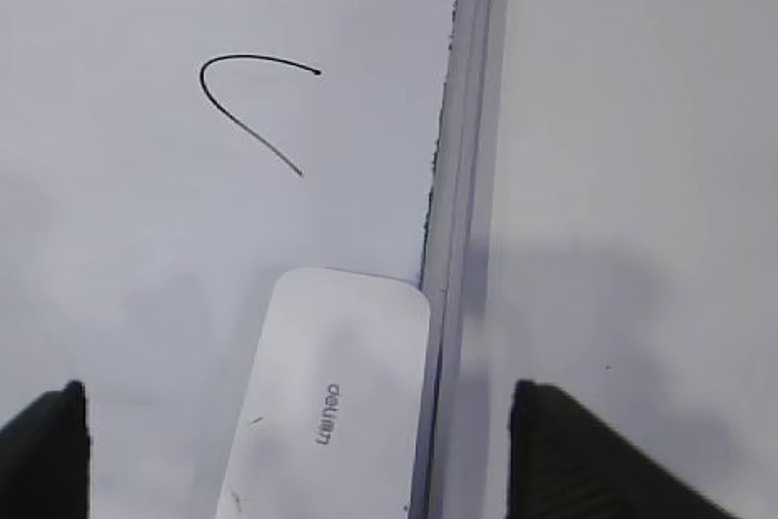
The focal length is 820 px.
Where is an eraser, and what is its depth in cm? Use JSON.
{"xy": [321, 451], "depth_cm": 27.3}
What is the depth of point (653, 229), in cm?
37.5
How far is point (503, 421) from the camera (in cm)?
32.0
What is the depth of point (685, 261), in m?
0.365
